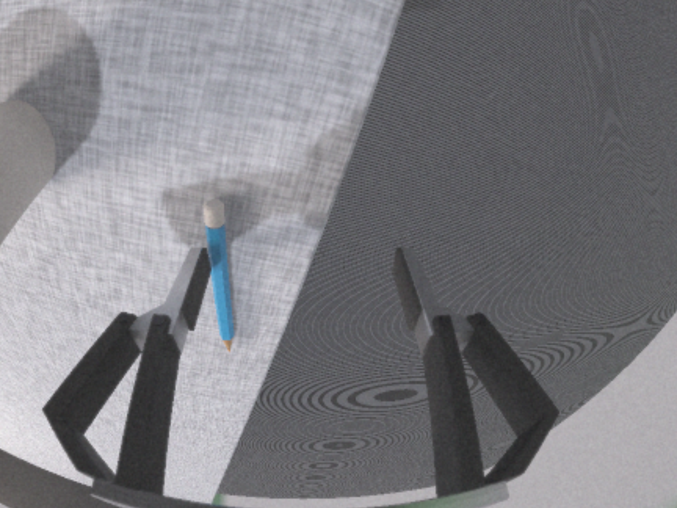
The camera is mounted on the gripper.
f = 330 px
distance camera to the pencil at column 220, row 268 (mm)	147
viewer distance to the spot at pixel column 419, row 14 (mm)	598
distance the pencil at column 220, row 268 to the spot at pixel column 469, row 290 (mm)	1191
